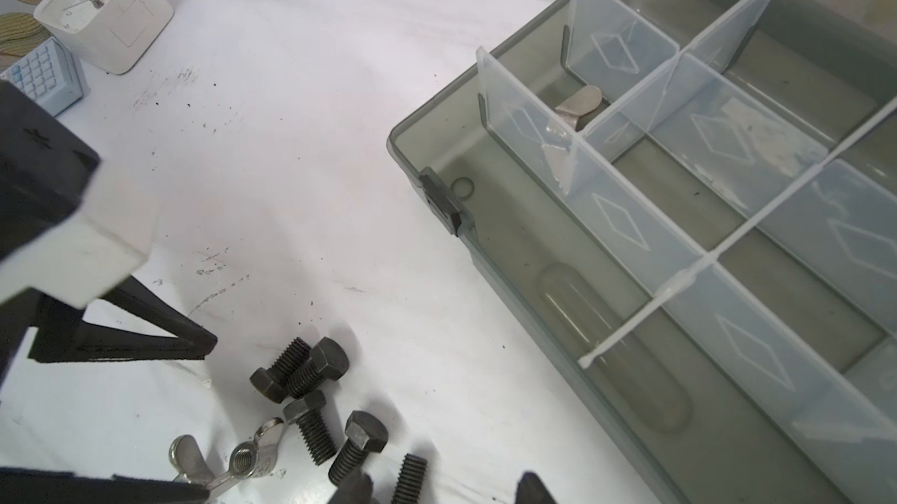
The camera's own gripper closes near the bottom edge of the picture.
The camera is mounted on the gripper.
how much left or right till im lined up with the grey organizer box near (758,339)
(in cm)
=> Maybe 12.7 centimeters right.
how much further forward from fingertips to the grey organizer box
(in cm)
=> About 5.7 centimeters.
